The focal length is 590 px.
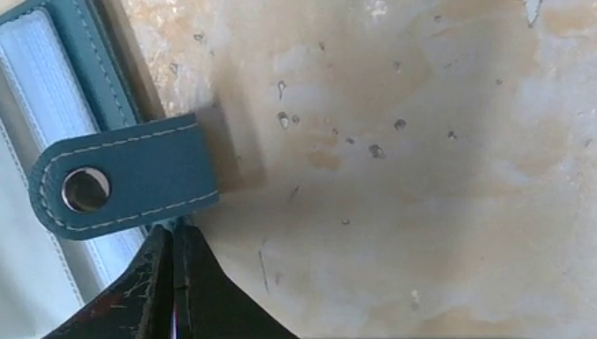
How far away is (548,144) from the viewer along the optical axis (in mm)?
119

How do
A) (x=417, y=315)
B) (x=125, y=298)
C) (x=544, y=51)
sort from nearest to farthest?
1. (x=125, y=298)
2. (x=544, y=51)
3. (x=417, y=315)

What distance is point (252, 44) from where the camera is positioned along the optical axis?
129mm

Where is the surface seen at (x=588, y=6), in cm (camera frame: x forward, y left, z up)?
(10.9, -4.8, 2.8)

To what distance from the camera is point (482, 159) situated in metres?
0.124

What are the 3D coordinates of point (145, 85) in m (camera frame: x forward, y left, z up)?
(0.141, 0.038, 0.021)

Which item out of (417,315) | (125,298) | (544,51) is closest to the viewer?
(125,298)

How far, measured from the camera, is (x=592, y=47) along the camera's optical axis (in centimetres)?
11.1

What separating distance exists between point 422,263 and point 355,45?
4.9 centimetres

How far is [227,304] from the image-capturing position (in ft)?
0.304

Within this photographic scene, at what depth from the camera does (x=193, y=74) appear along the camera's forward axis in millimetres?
136

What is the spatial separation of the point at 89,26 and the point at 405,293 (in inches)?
3.78

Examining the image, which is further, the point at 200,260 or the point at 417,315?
the point at 417,315

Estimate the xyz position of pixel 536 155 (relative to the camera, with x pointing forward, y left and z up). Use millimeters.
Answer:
(120, -44, 3)

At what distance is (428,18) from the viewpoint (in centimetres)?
11.7

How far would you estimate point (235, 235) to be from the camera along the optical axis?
0.484 ft

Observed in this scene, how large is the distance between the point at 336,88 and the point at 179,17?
3.9 cm

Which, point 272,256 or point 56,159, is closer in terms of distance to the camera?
point 56,159

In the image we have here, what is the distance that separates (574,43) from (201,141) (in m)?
0.076

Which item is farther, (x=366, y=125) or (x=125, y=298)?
(x=366, y=125)

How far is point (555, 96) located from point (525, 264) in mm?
35

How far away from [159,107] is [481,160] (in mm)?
73

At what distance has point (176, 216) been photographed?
5.28 inches
